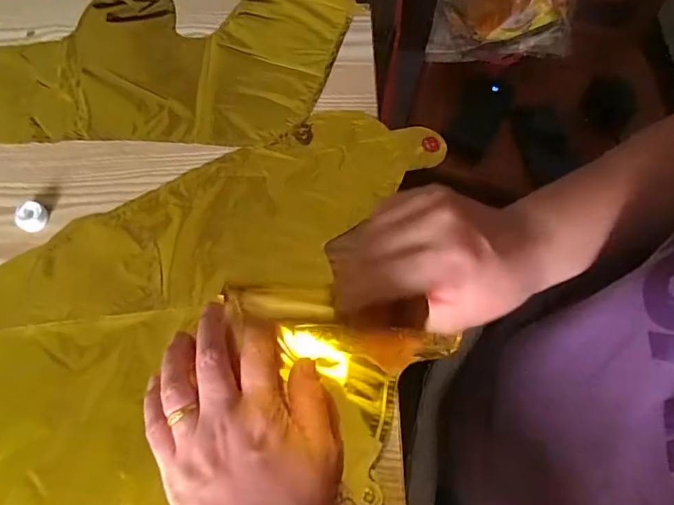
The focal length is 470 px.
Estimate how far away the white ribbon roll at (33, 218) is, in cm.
35.5
